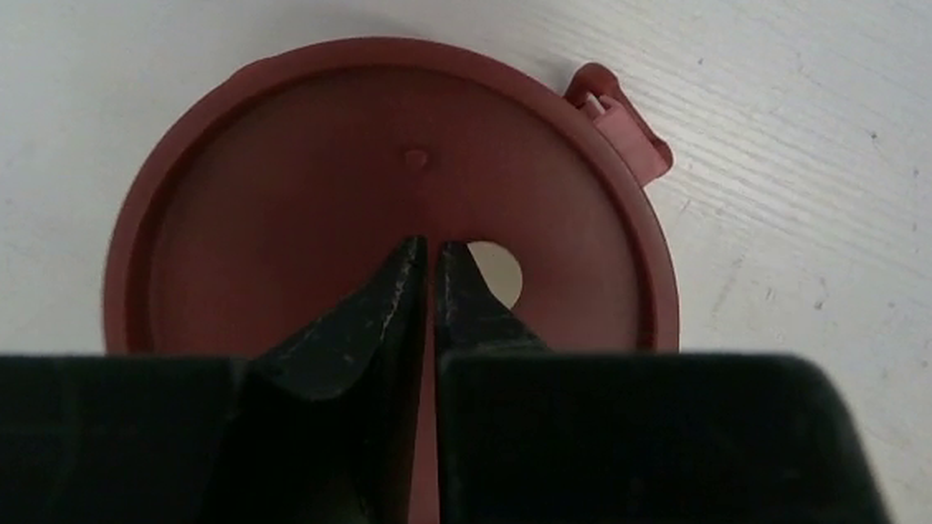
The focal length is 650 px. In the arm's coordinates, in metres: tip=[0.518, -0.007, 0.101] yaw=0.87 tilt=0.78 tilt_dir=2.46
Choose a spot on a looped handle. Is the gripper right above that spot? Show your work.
Looped handle: pixel (594, 91)
Spot straight below the gripper: (446, 206)
Offset right in the picture ≈ 0.042 m
Offset up in the picture ≈ 0.038 m
Picture right, in the arm's axes = (cos(yaw), sin(yaw)) = (cos(0.87), sin(0.87)) = (0.645, 0.764)
Picture up, in the arm's axes = (-sin(yaw), cos(yaw)) = (-0.764, 0.645)
Move = offset right × picture right + offset up × picture up = 0.042 × (0.645, 0.764) + 0.038 × (-0.764, 0.645) = (-0.002, 0.057) m
Goal = tip + move = (0.518, -0.007) + (-0.002, 0.057) = (0.516, 0.050) m
Distance to move = √((-0.002)² + 0.057²) = 0.057 m
Lined up (within 0.02 m)? 0.057 ≥ 0.02, so no
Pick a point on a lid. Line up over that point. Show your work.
Lid: pixel (341, 149)
Spot straight below the gripper: (446, 206)
Offset right in the picture ≈ -0.024 m
Offset up in the picture ≈ 0.023 m
Picture right, in the arm's axes = (cos(yaw), sin(yaw)) = (cos(0.87), sin(0.87)) = (0.645, 0.764)
Picture up, in the arm's axes = (-sin(yaw), cos(yaw)) = (-0.764, 0.645)
Move = offset right × picture right + offset up × picture up = -0.024 × (0.645, 0.764) + 0.023 × (-0.764, 0.645) = (-0.033, -0.004) m
Goal = tip + move = (0.518, -0.007) + (-0.033, -0.004) = (0.485, -0.011) m
Distance to move = √((-0.033)² + (-0.004)²) = 0.033 m
Lined up to begin with (within 0.02 m)? 0.033 ≥ 0.02, so no
